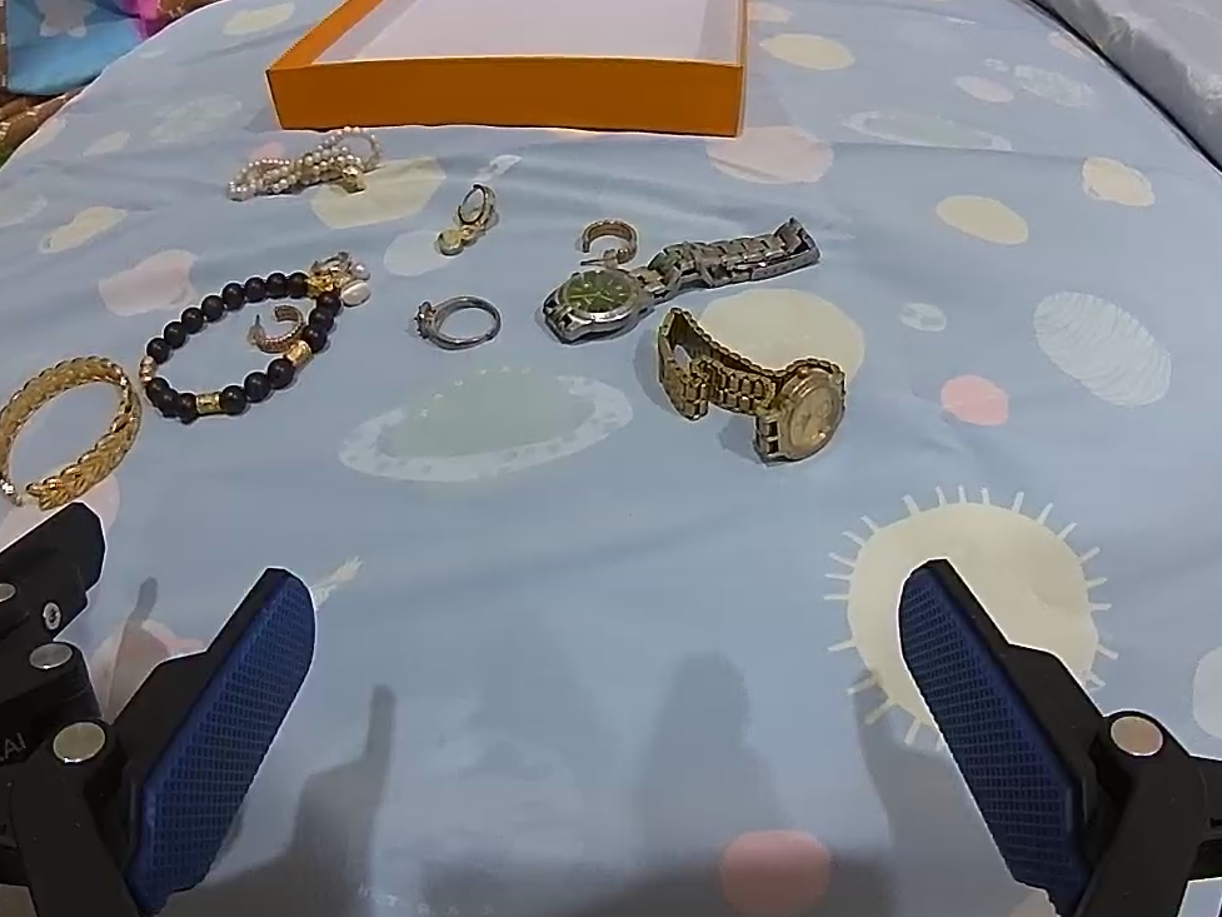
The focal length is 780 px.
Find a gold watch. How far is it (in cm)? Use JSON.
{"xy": [756, 385], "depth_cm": 19.0}
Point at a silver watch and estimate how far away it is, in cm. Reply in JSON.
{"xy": [674, 279], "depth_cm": 22.6}
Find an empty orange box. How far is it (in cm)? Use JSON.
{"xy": [505, 91], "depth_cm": 29.4}
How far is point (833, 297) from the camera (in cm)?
22.5
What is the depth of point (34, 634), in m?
0.09
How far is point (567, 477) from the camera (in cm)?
18.4
